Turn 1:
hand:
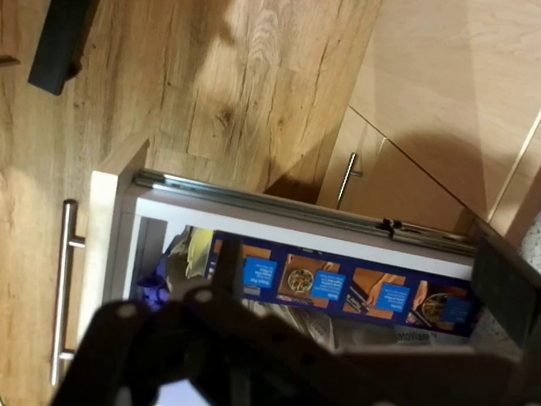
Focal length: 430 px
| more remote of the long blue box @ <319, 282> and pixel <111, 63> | pixel <111, 63> |
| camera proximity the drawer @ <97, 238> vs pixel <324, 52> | the drawer @ <97, 238> |
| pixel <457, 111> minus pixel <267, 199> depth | 0.110m |
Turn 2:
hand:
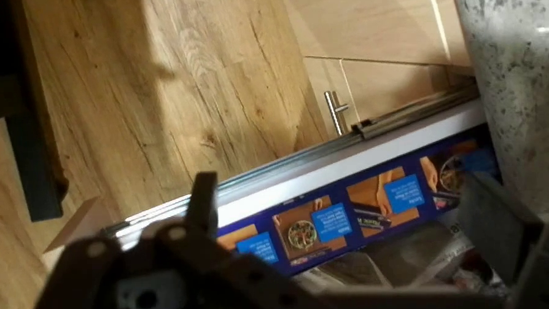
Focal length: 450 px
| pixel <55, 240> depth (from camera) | 0.336m |
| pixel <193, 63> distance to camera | 1.107m |
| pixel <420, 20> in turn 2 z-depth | 0.424m |
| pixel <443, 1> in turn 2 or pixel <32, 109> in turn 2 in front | pixel <443, 1> in turn 2 |
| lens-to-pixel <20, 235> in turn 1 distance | 1.214m |
